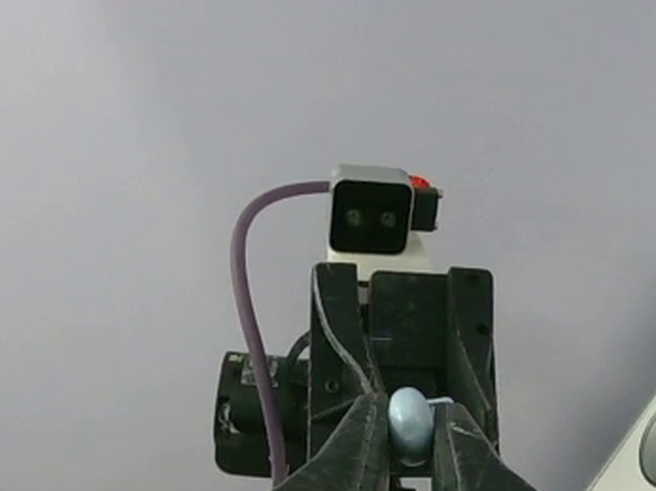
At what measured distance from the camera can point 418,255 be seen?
1.320ft

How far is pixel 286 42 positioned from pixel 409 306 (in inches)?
17.67

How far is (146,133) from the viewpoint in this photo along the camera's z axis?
0.752 meters

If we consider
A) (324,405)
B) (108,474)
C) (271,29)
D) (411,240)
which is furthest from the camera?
(108,474)

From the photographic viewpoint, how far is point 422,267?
1.304 feet

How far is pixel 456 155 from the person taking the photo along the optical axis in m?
0.775

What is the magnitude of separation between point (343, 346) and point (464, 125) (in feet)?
1.626

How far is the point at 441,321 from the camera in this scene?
364mm

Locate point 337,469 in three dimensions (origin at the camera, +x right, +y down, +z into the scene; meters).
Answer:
(0.001, 0.031, 0.101)

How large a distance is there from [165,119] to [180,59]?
2.29 inches

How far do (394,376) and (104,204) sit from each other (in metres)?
0.484

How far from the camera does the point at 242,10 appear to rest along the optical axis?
74.2cm

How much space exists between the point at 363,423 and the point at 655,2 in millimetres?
779

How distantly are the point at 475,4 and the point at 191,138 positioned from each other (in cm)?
31.0

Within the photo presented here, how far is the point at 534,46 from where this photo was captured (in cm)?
76.5

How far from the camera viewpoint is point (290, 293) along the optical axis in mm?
780

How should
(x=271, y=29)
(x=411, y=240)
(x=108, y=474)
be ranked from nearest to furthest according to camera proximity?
(x=411, y=240) → (x=271, y=29) → (x=108, y=474)

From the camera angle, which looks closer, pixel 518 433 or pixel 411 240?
pixel 411 240

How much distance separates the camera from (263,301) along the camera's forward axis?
77.9cm

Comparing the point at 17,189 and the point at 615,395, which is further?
the point at 615,395

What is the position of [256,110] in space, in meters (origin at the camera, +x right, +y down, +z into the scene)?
(-0.067, -0.129, 0.756)

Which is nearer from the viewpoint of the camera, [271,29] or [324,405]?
[324,405]

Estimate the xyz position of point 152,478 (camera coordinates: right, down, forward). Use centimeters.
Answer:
(-18.7, 25.1, 80.4)
